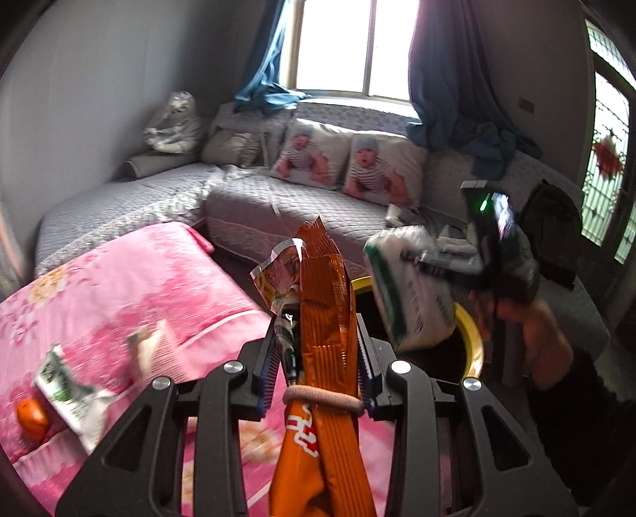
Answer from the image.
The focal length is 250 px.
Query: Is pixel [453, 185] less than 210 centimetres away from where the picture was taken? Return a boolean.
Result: true
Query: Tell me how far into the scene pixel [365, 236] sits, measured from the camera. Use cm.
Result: 79.7 centimetres
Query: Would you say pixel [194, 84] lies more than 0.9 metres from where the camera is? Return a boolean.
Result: true
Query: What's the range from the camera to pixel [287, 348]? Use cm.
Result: 9.4 centimetres
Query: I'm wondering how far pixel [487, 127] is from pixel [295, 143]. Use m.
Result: 1.085 metres
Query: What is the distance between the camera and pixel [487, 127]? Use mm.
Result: 936 millimetres
